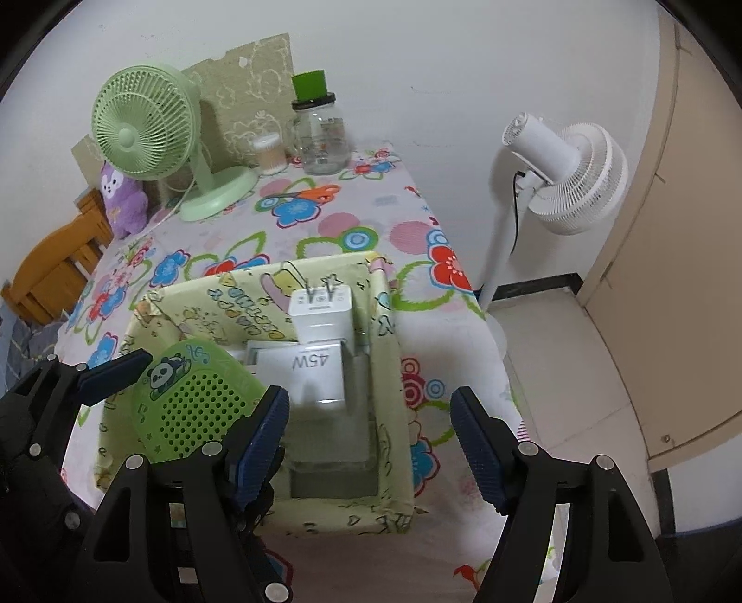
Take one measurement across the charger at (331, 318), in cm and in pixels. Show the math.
Real span ≈ 3.8 cm
Endpoints: (292, 322), (353, 317)
Span in the image = √((353 − 292)² + (322 − 317)²) = 61 px
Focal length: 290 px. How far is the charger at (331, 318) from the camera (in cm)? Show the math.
Depth = focal length × real span ÷ span in the image = 290 × 3.8 ÷ 61 = 18.1 cm
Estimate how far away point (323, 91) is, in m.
0.33
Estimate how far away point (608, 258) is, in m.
0.81
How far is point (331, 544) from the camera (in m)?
0.15
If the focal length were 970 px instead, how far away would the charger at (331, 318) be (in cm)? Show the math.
Depth = focal length × real span ÷ span in the image = 970 × 3.8 ÷ 61 = 60.4 cm
